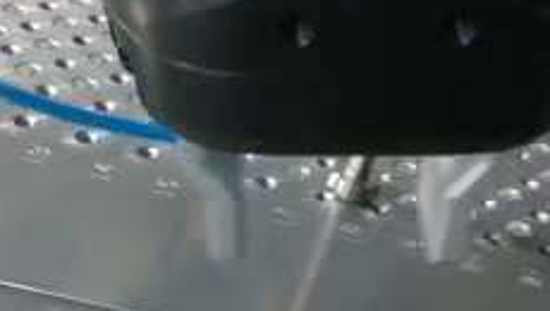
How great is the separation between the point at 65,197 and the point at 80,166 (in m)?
0.016

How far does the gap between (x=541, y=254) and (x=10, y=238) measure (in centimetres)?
17.0

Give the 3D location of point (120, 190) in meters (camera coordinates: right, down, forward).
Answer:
(-0.047, 0.011, 0.221)

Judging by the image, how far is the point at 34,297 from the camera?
18.0cm

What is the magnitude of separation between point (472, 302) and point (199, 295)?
84 millimetres

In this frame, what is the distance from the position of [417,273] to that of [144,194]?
87mm

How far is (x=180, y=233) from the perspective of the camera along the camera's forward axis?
0.212 meters

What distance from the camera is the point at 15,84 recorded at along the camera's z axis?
0.252m

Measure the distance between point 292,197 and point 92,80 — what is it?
0.088m

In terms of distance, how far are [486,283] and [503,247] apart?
0.022 m

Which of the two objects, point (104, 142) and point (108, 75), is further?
point (108, 75)

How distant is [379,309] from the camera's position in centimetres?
20.6

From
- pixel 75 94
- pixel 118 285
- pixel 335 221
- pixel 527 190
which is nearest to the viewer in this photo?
pixel 118 285

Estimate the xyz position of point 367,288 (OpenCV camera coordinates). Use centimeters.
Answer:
(2.7, 3.9, 21.2)

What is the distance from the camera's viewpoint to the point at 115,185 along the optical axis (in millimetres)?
222

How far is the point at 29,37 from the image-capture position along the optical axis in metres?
0.281

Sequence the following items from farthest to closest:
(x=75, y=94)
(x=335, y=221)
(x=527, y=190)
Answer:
(x=527, y=190), (x=75, y=94), (x=335, y=221)

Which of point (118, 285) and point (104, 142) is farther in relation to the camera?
point (104, 142)

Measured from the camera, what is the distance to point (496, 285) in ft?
0.745

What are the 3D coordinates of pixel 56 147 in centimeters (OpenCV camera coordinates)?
(-6.9, -0.3, 23.1)

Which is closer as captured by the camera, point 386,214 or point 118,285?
point 118,285

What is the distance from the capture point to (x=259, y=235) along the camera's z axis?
220mm

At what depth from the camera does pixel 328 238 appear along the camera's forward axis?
0.743 ft
